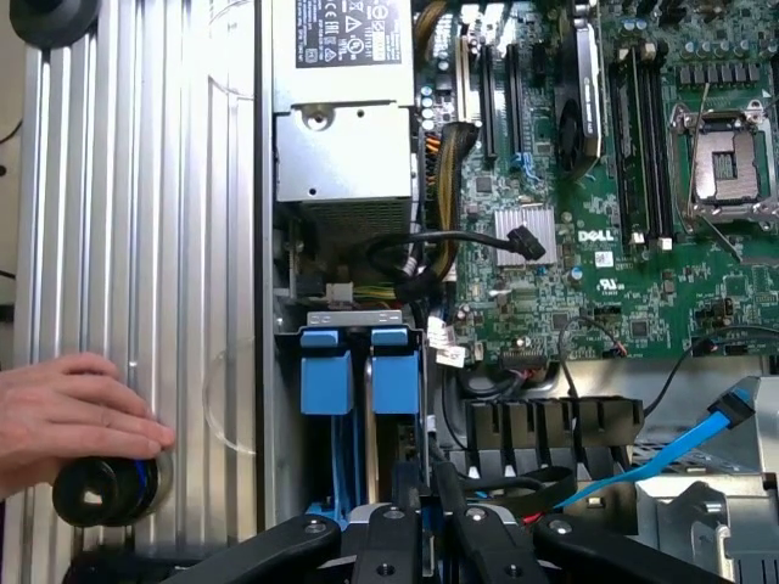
in the frame, does the dark round knob at pixel column 99, row 492 sit left or right of the green motherboard at pixel column 672, row 276?
Left
Looking at this image, is the dark round knob at pixel column 99, row 492 too wide for a gripper whose fingers open to 3.3 in?
No
Which way in the image, up or down, should the robot move the green motherboard at pixel column 672, row 276 to put it at the dark round knob at pixel column 99, row 492?
Down
